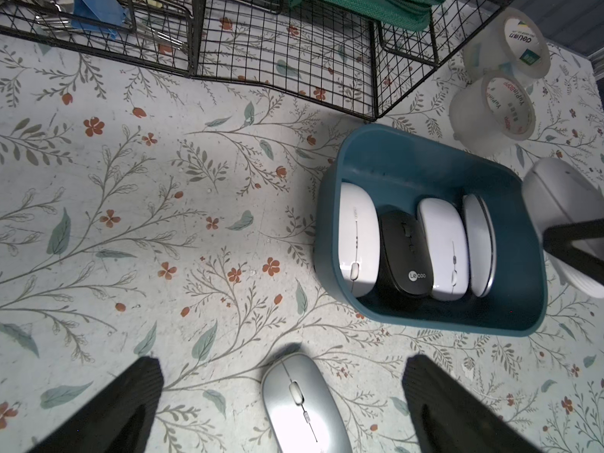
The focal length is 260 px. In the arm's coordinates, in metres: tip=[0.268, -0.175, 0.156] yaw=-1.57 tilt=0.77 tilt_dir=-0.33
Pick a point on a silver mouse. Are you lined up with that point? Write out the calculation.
Silver mouse: at (306, 421)
Spot straight below the gripper: (229, 324)
Offset right in the image: about 0.062 m
Offset up in the image: about -0.069 m
Image right, in the arm's axes = (cos(yaw), sin(yaw)) = (cos(-1.57), sin(-1.57)) = (0.001, -1.000)
Image up, in the arm's axes = (-sin(yaw), cos(yaw)) = (1.000, 0.001)
Move = offset right * image right + offset up * image up = 0.062 * (0.001, -1.000) + (-0.069) * (1.000, 0.001) = (-0.069, -0.062) m
Target = tip + move = (0.268, -0.175) + (-0.069, -0.062) = (0.199, -0.237) m
Distance to move = sqrt((-0.069)^2 + (-0.062)^2) = 0.093 m
Lined up (within 0.02 m)? 0.093 >= 0.02, so no
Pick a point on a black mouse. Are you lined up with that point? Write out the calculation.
Black mouse: at (406, 269)
Spot straight below the gripper: (229, 324)
Offset right in the image: about 0.167 m
Offset up in the image: about 0.046 m
Image right, in the arm's axes = (cos(yaw), sin(yaw)) = (cos(-1.57), sin(-1.57)) = (0.001, -1.000)
Image up, in the arm's axes = (-sin(yaw), cos(yaw)) = (1.000, 0.001)
Move = offset right * image right + offset up * image up = 0.167 * (0.001, -1.000) + 0.046 * (1.000, 0.001) = (0.046, -0.167) m
Target = tip + move = (0.268, -0.175) + (0.046, -0.167) = (0.314, -0.342) m
Distance to move = sqrt(0.046^2 + (-0.167)^2) = 0.173 m
Lined up (within 0.02 m)? 0.173 >= 0.02, so no
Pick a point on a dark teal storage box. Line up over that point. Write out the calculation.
Dark teal storage box: at (399, 165)
Spot straight below the gripper: (229, 324)
Offset right in the image: about 0.174 m
Offset up in the image: about 0.152 m
Image right, in the arm's axes = (cos(yaw), sin(yaw)) = (cos(-1.57), sin(-1.57)) = (0.001, -1.000)
Image up, in the arm's axes = (-sin(yaw), cos(yaw)) = (1.000, 0.001)
Move = offset right * image right + offset up * image up = 0.174 * (0.001, -1.000) + 0.152 * (1.000, 0.001) = (0.152, -0.174) m
Target = tip + move = (0.268, -0.175) + (0.152, -0.174) = (0.420, -0.349) m
Distance to move = sqrt(0.152^2 + (-0.174)^2) = 0.231 m
Already lined up (within 0.02 m)? 0.231 >= 0.02, so no
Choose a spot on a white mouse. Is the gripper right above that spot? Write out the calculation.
White mouse: at (439, 218)
Spot straight below the gripper: (229, 324)
Offset right in the image: about 0.228 m
Offset up in the image: about 0.102 m
Image right, in the arm's axes = (cos(yaw), sin(yaw)) = (cos(-1.57), sin(-1.57)) = (0.001, -1.000)
Image up, in the arm's axes = (-sin(yaw), cos(yaw)) = (1.000, 0.001)
Move = offset right * image right + offset up * image up = 0.228 * (0.001, -1.000) + 0.102 * (1.000, 0.001) = (0.102, -0.228) m
Target = tip + move = (0.268, -0.175) + (0.102, -0.228) = (0.370, -0.403) m
Distance to move = sqrt(0.102^2 + (-0.228)^2) = 0.250 m
Lined up (within 0.02 m)? 0.250 >= 0.02, so no
